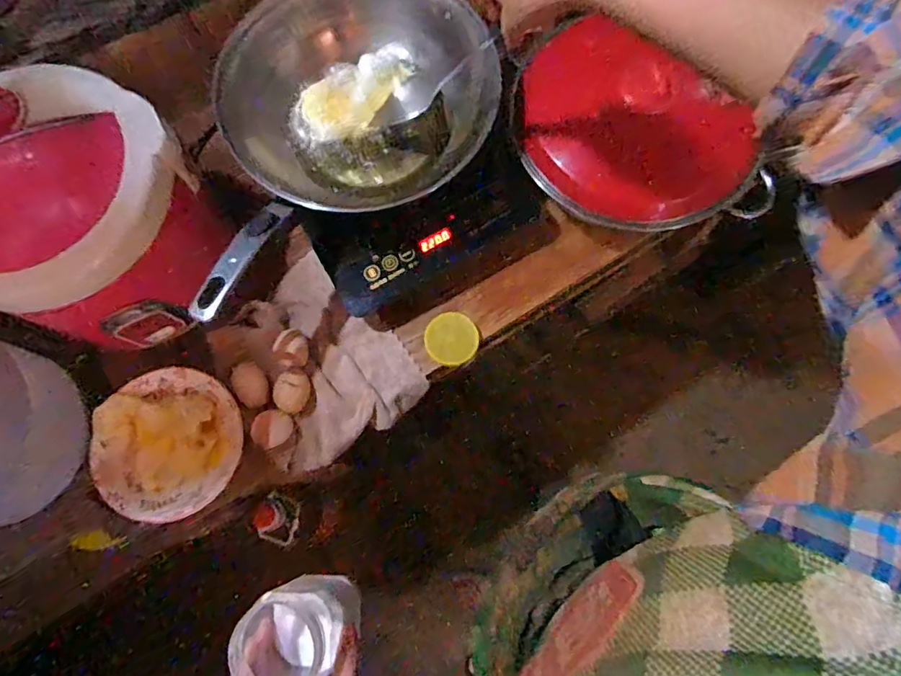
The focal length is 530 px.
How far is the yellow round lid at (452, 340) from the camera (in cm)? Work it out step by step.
Opposite edges: (423, 339), (480, 339)
True span: about 7.4 cm
Span in pixels = 480 - 423 = 57 px
Distance from the camera = focal length * true span / span in pixels = 530 * 7.4 / 57 = 68.8 cm
